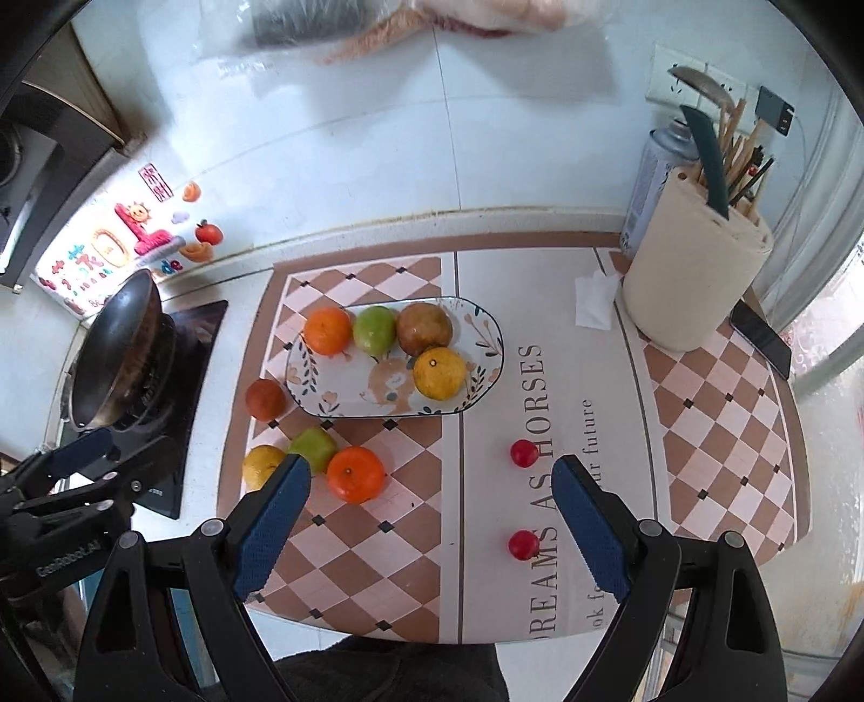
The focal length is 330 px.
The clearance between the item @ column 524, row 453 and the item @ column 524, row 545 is 6.6 cm.
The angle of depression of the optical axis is 60 deg.
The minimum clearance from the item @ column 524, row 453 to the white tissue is 17.5 cm.
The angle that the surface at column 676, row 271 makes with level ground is 88 deg.
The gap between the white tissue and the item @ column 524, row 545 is 26.4 cm.
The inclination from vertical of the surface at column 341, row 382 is 89 deg.
